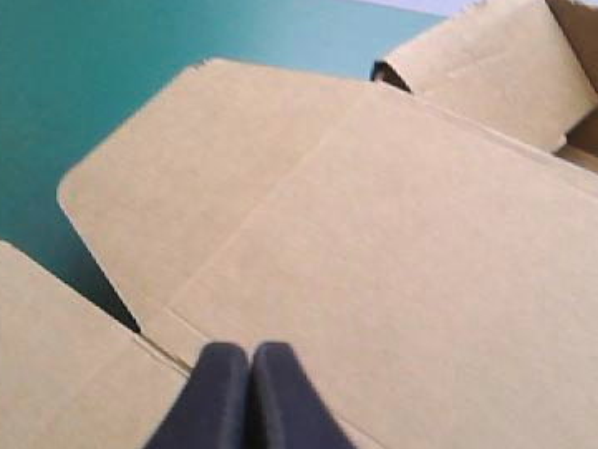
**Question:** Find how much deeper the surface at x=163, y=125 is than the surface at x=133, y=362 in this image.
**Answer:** 9.2 cm

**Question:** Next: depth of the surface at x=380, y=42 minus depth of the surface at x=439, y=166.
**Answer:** 29.8 cm

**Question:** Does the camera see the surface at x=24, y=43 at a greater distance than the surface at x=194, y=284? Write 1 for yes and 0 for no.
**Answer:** 1

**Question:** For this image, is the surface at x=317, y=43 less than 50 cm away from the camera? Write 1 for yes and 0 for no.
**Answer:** 0

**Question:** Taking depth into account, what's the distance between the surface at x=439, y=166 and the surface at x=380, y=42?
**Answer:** 32.3 cm

